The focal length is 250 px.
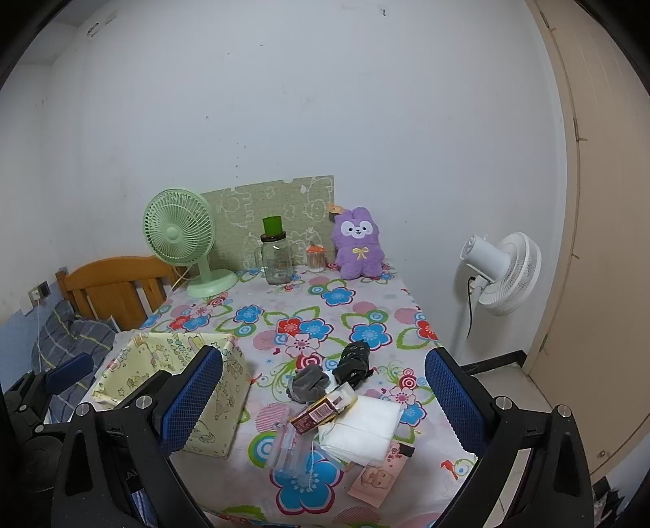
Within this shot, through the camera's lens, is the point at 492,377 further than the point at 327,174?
Yes

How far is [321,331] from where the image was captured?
19.14 inches

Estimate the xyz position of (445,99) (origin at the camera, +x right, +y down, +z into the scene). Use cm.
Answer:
(40.3, -59.2, 59.5)

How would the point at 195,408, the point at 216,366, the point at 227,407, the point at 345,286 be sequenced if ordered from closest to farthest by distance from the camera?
the point at 195,408, the point at 216,366, the point at 227,407, the point at 345,286

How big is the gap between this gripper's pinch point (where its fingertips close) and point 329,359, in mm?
299

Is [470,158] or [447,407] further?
[470,158]

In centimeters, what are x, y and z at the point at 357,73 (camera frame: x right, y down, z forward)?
(10.5, -63.2, 57.3)

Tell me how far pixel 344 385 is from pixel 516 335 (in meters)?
1.26

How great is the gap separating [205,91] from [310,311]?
2.524 ft

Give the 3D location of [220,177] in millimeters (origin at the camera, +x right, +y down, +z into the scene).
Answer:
(-329, -323, 709)

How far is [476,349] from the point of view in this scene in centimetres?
103.3

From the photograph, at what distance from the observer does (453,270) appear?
84.7cm

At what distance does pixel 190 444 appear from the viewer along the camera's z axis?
224 millimetres

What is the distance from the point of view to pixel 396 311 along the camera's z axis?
20.69 inches

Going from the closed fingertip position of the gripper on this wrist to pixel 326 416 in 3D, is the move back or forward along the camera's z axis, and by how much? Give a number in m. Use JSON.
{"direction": "forward", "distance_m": 0.108}

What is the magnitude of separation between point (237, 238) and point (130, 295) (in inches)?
22.85

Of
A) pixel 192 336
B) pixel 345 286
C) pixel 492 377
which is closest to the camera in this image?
pixel 192 336

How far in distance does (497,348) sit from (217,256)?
1369 mm

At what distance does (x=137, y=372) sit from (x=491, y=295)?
0.91 metres

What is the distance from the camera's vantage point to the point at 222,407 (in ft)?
0.85

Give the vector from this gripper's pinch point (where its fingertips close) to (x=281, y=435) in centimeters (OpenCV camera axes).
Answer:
(-5.0, 15.1, 12.5)

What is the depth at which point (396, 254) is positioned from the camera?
0.82 m

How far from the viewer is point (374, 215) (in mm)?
769

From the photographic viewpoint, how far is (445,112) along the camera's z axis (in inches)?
24.27

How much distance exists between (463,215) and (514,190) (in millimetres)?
274

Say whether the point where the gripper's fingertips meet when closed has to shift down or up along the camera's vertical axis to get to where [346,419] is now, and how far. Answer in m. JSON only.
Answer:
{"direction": "down", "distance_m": 0.120}

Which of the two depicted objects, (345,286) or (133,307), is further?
(133,307)
